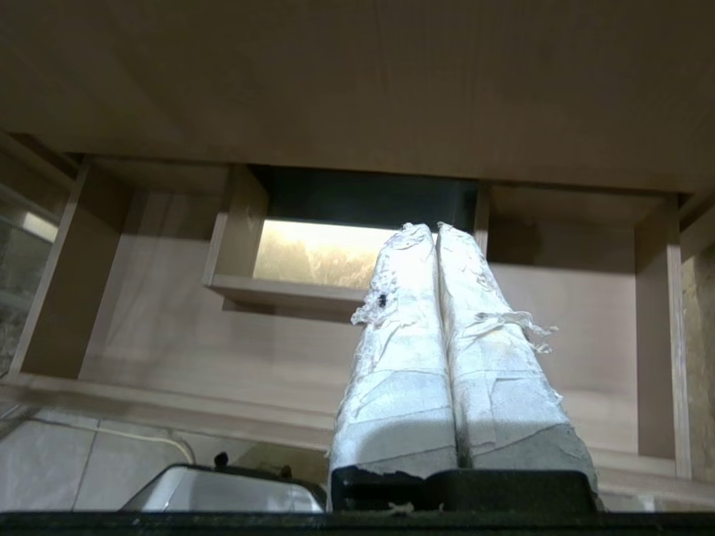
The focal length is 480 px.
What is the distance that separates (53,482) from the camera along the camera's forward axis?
3.286 ft

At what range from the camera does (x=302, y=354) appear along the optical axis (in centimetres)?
77.3

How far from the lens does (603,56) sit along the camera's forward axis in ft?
1.28

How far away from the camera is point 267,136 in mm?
607

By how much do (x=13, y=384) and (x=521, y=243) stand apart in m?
0.78

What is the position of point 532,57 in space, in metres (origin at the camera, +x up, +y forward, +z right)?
(0.182, 0.405, 0.152)

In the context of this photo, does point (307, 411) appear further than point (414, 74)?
Yes

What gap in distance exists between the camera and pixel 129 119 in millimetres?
614

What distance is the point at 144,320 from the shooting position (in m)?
0.83

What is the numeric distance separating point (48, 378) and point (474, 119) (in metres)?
0.68

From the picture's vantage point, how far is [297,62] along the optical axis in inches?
18.27

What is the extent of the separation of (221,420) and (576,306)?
539 mm

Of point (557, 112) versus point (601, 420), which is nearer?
point (557, 112)

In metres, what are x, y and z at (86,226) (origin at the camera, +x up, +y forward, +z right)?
(0.066, 0.805, -0.436)

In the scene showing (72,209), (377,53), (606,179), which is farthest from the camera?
(72,209)

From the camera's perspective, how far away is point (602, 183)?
1.982ft

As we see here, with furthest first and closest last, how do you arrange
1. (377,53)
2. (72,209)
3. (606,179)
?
(72,209), (606,179), (377,53)

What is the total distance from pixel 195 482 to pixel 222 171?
478 mm

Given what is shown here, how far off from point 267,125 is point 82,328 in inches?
19.52

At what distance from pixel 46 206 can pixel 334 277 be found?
0.50 meters

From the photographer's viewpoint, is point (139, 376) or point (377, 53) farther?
point (139, 376)

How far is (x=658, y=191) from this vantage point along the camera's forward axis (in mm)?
642

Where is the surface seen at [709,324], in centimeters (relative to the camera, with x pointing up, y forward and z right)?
(-8.8, 70.8, 55.1)
